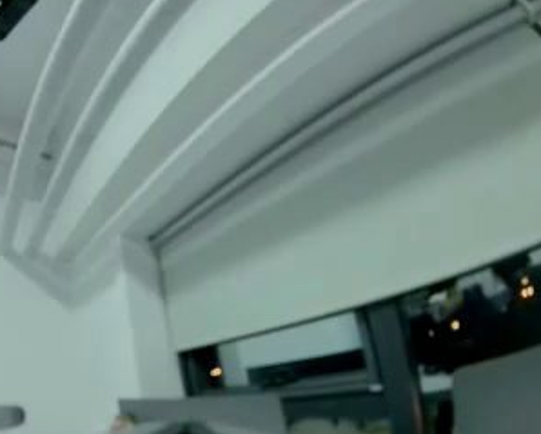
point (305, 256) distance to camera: 0.90 m
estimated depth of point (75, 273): 1.54 m
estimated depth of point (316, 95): 0.89 m
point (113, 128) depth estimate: 1.25 m
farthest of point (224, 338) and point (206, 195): Point (206, 195)
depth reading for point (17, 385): 0.90 m
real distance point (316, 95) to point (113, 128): 0.98 m
